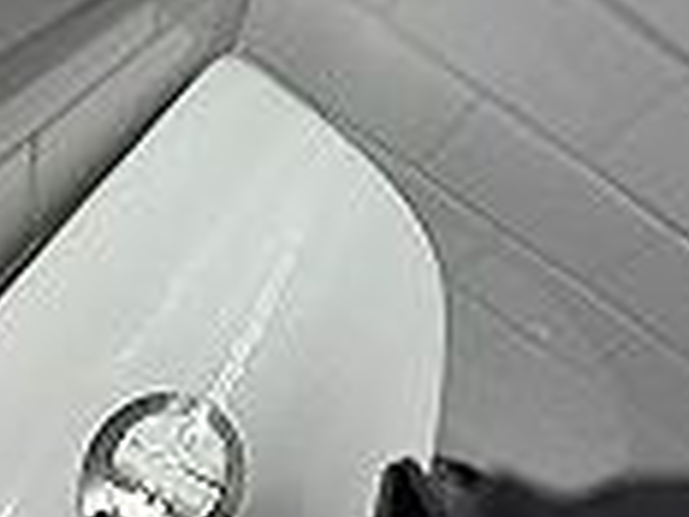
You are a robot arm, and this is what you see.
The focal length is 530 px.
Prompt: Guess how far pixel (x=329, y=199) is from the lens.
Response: 31.7 cm

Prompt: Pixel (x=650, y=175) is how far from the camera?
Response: 33.1 cm

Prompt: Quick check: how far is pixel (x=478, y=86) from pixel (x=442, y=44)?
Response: 3.3 cm

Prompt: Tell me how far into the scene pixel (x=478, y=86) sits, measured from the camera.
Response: 33.1 cm

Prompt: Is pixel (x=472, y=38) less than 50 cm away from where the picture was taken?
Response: yes

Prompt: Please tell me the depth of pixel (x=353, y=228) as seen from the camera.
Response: 31.1 cm

